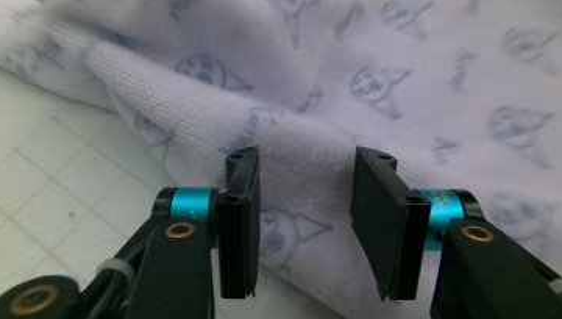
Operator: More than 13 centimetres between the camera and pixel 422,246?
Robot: No
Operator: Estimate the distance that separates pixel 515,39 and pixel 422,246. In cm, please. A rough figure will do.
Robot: 15 centimetres
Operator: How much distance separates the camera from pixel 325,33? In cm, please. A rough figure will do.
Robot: 16 centimetres
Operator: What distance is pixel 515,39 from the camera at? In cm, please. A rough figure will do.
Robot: 17 centimetres
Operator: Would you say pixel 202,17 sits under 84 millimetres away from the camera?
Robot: No
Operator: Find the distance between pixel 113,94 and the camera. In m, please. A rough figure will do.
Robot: 0.12 metres
